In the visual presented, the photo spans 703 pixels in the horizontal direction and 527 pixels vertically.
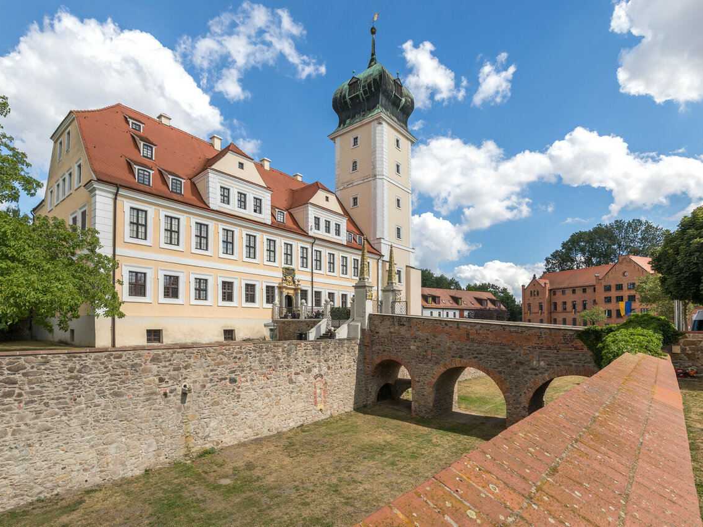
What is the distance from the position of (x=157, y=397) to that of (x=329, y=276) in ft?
62.3

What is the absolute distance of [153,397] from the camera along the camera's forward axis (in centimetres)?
1161

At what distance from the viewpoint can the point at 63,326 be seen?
41.5 ft

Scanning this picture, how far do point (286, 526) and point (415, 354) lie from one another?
35.3ft

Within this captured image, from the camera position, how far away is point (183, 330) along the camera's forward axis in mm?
20073

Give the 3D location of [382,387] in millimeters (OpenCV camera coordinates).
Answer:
(1770, 7105, 22085)

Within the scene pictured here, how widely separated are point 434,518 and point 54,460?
39.9 feet

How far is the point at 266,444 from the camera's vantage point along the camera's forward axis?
14.3 meters

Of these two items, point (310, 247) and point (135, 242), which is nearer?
point (135, 242)

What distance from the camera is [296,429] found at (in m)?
16.1

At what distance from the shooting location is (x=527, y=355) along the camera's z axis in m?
15.7

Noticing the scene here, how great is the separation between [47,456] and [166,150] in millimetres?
18733

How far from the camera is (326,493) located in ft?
35.6

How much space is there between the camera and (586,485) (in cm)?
198

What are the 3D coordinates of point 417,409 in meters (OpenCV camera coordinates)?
(3.15, 7.03, 18.65)

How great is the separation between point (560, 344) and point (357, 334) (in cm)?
943

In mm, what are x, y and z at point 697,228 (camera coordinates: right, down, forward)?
(16136, -1661, 18458)

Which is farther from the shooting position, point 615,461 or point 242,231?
point 242,231

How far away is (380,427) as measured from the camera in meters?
17.0

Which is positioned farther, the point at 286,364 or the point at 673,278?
the point at 673,278

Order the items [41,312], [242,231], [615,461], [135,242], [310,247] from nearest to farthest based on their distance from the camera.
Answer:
[615,461], [41,312], [135,242], [242,231], [310,247]

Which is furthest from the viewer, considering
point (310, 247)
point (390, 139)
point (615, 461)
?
point (390, 139)

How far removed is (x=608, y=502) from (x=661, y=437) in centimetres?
170
